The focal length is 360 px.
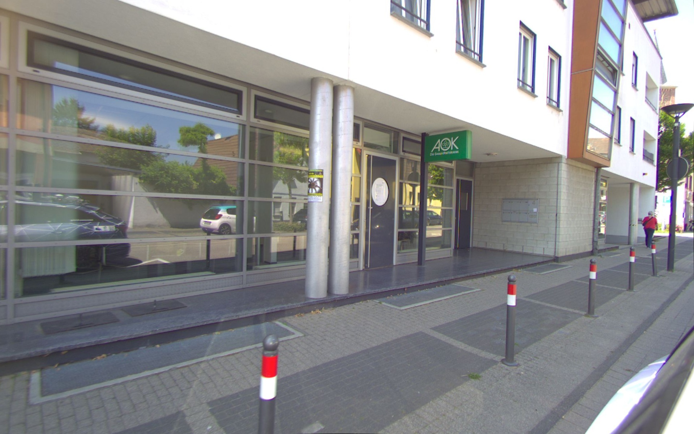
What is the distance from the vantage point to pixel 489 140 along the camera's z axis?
873cm

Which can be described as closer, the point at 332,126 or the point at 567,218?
the point at 332,126

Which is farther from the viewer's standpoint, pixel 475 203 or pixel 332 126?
pixel 475 203

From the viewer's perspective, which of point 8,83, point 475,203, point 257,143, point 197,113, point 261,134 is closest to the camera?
point 8,83

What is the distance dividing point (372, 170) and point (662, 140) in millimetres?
24019

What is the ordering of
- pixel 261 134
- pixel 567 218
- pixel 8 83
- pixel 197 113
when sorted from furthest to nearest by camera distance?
pixel 567 218 > pixel 261 134 > pixel 197 113 > pixel 8 83

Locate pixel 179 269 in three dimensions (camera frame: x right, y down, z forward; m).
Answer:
(-2.97, 1.00, 6.55)

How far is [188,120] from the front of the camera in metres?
6.40

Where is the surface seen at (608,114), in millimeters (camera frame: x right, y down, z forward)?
(8882, -3164, 11951)

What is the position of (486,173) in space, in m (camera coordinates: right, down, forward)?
(4.82, -1.26, 12.02)

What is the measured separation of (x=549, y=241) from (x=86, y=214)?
36.4ft

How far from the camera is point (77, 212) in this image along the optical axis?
3.91 metres

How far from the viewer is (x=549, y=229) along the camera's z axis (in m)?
10.5

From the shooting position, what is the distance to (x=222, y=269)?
656 cm

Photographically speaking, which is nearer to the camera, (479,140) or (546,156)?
(479,140)

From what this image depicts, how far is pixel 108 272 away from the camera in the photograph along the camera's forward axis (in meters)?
6.15

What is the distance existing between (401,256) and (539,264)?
13.6 feet

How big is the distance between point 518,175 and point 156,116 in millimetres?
10401

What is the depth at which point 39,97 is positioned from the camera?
12.2 ft

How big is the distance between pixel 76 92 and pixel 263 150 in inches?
154

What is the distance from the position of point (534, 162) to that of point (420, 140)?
16.0 ft

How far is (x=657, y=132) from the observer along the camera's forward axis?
63.2ft

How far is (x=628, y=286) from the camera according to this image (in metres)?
7.32
